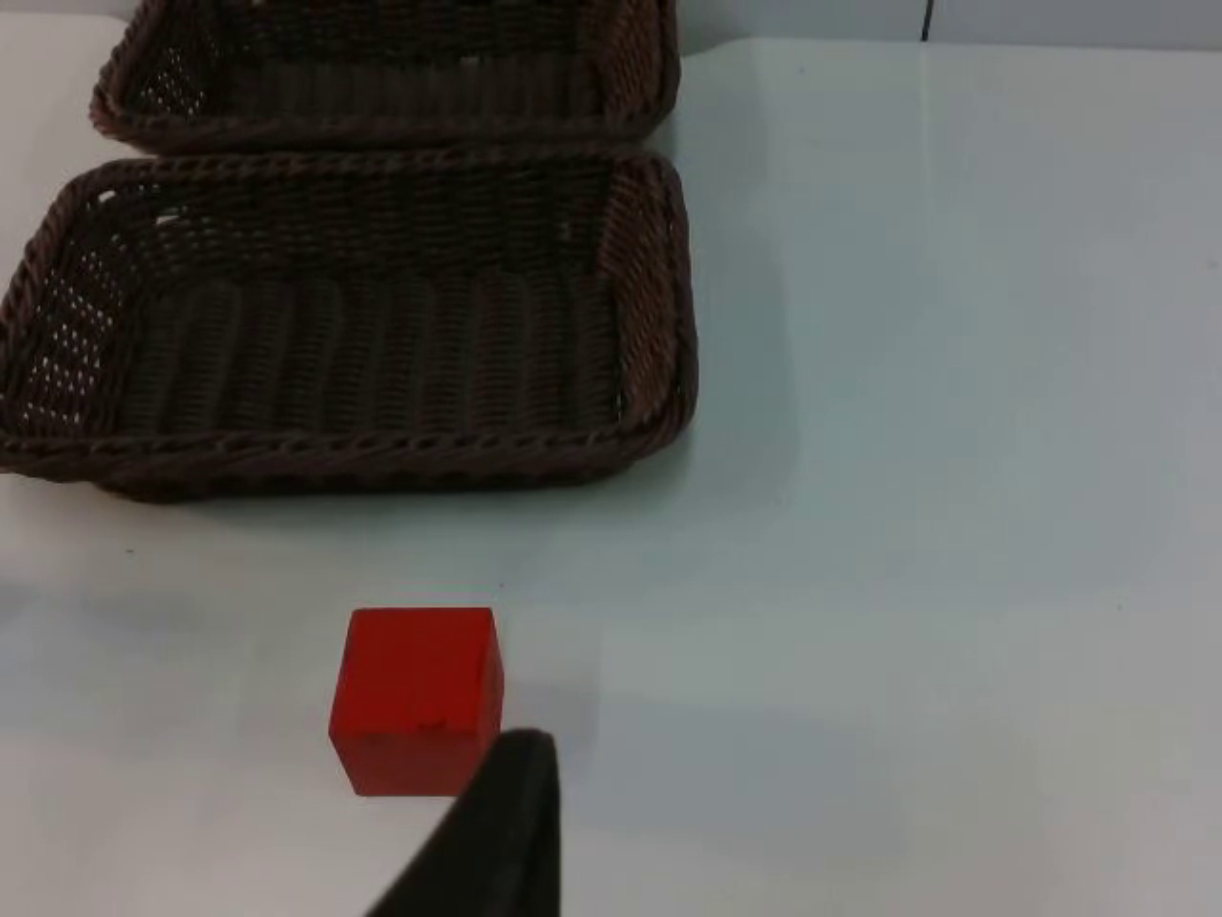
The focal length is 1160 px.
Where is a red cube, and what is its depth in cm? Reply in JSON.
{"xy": [422, 679], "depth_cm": 38.7}
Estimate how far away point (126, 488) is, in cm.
47.9
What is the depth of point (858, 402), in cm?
52.2
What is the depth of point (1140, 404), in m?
0.513
